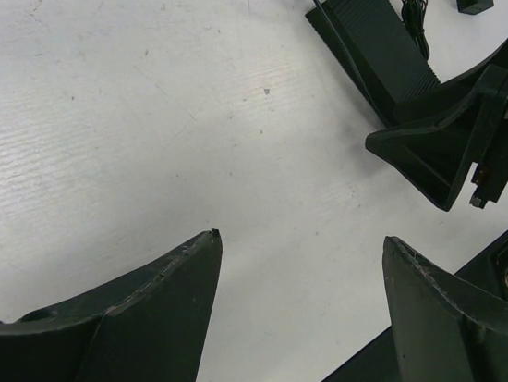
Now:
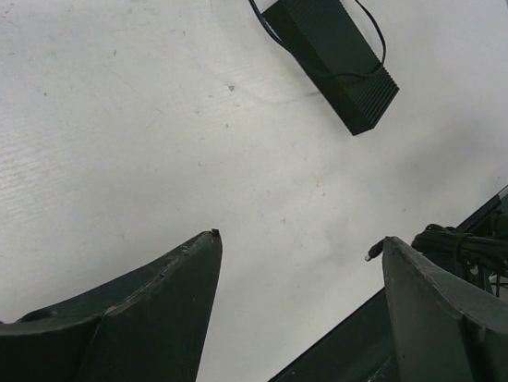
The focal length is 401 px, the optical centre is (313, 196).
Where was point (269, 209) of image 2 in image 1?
[301, 221]
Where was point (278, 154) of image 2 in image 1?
[313, 163]
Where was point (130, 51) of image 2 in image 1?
[162, 51]
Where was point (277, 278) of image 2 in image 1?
[307, 295]
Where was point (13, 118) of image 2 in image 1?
[39, 124]
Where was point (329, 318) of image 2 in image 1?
[359, 337]
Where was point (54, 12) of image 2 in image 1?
[84, 9]
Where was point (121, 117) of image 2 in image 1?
[151, 123]
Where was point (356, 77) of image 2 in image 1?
[399, 80]
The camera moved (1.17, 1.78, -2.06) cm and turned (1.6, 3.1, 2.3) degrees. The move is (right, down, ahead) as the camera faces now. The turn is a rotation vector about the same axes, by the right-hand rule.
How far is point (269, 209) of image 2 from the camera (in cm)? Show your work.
Match in image 1: (301, 221)
Lens distortion: small
Corrected for the turn = (301, 221) rotated by (-1.6, -3.1, -2.3) degrees = (280, 233)
Disparity in y = 233 - 209 = 24 px
Pixels from centre = 233 - 196 = 37 px
Depth = (focal length * move down - pixels from centre * move ahead) / disparity = (401 * 1.78 - 37 * (-2.06)) / 24 = (713.78 - (-76.22)) / 24 = 790 / 24 = 32.9 cm
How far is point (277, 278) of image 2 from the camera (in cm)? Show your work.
Match in image 1: (307, 295)
Lens distortion: small
Corrected for the turn = (307, 295) rotated by (-1.6, -3.1, -2.3) degrees = (289, 308)
Disparity in y = 308 - 278 = 30 px
Pixels from centre = 308 - 196 = 112 px
Depth = (focal length * move down - pixels from centre * move ahead) / disparity = (401 * 1.78 - 112 * (-2.06)) / 30 = (713.78 - (-230.72)) / 30 = 944.5 / 30 = 31.5 cm
